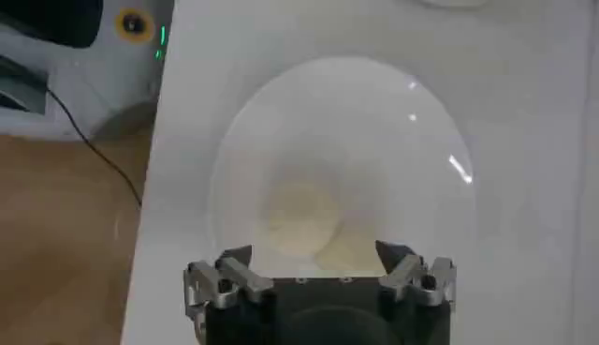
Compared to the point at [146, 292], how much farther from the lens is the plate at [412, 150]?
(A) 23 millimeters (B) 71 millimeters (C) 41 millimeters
B

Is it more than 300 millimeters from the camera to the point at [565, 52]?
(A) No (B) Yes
B

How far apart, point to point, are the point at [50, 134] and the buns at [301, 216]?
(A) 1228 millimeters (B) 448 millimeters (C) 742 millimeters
C

